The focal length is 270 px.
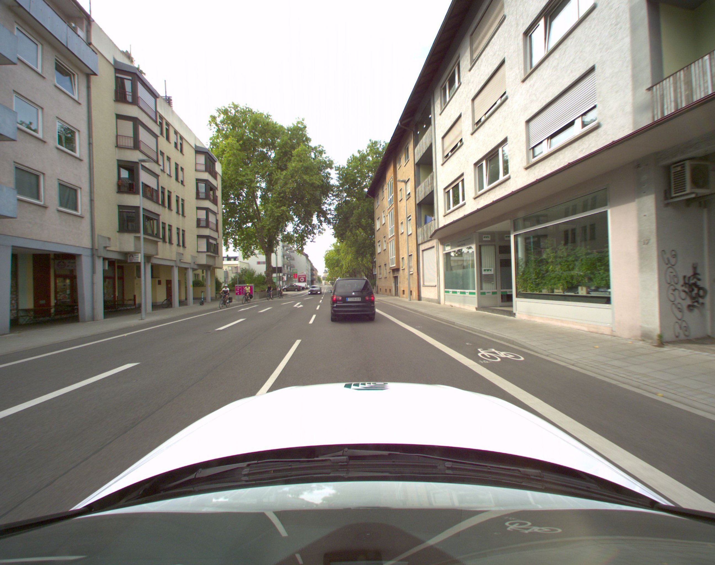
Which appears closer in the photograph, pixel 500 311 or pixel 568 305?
pixel 568 305

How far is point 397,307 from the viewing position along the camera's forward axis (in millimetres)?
16146

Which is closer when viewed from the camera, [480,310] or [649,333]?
[649,333]

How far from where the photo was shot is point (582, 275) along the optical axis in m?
6.92

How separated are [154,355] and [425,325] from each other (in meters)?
7.67

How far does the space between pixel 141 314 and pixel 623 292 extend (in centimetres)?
2262

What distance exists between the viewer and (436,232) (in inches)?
528

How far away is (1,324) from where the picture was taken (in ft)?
32.7

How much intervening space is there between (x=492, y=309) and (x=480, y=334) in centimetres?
359

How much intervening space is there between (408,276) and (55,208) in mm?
20001

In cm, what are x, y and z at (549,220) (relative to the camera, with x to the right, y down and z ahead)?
(545, -173, 777)

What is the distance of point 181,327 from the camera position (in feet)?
35.6

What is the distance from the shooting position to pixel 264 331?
28.6ft

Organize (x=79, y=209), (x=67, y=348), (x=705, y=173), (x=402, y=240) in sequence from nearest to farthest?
(x=705, y=173), (x=67, y=348), (x=79, y=209), (x=402, y=240)

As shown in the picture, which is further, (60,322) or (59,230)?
(60,322)

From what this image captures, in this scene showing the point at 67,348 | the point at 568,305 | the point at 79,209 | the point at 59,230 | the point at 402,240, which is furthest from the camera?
the point at 402,240

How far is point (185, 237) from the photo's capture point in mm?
23051

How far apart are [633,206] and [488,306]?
652 centimetres

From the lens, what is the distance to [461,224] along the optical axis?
457 inches

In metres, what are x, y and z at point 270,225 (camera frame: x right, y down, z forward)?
(-11.62, -6.85, 33.71)

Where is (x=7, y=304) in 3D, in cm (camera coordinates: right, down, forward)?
(-1347, 87, 1014)

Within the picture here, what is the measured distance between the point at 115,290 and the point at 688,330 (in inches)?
1094

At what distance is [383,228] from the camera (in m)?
29.6
